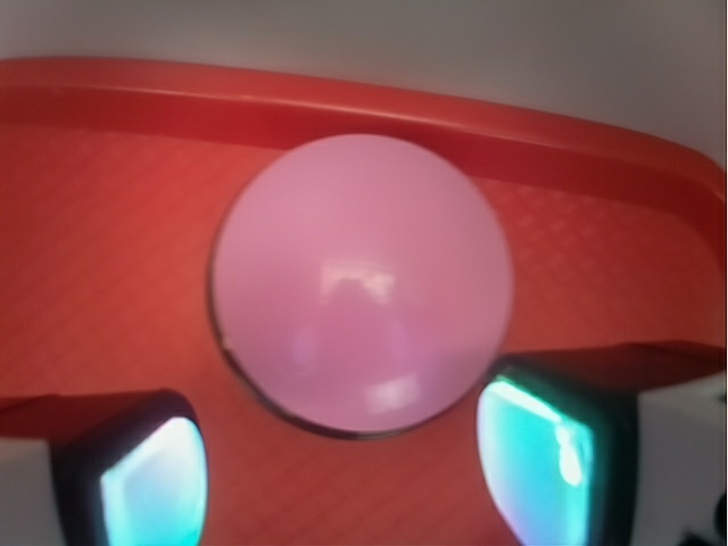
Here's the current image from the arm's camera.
[request] Looking at this photo, what's the depth of point column 461, row 113?
[reply] ~0.114 meters
[request] Could you estimate how far point column 338, row 514 is from the camera?
[reply] ~0.113 meters
[request] Is distance camera to point column 560, row 115 smaller than 0.05 meters? Answer yes or no.
[reply] no
[request] What's the 3D distance point column 38, row 88 to point column 716, row 204?
[reply] ~0.234 meters
[request] 0.25 meters: is point column 716, row 204 farther than that from the camera? Answer yes or no.
[reply] no
